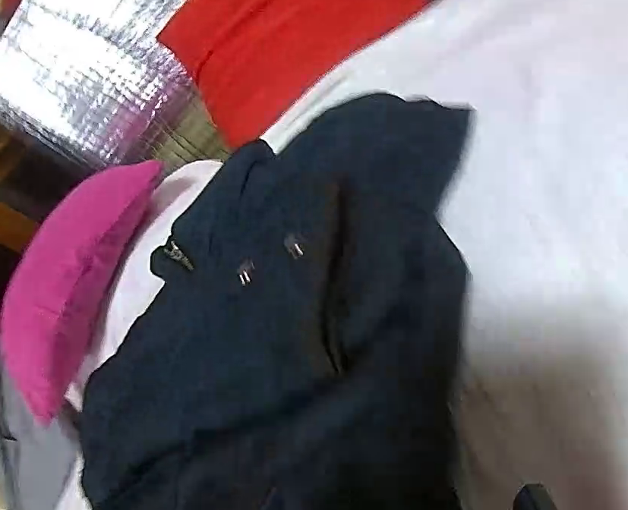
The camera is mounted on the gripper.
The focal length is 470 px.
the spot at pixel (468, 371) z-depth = 7.0 inches.
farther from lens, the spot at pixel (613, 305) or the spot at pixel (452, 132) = The spot at pixel (452, 132).
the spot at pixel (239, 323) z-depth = 11.6 inches.
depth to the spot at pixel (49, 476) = 24.6 inches.
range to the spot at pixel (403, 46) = 18.5 inches.
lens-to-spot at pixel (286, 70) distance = 25.1 inches.
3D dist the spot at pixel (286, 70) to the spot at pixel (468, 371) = 22.4 inches.
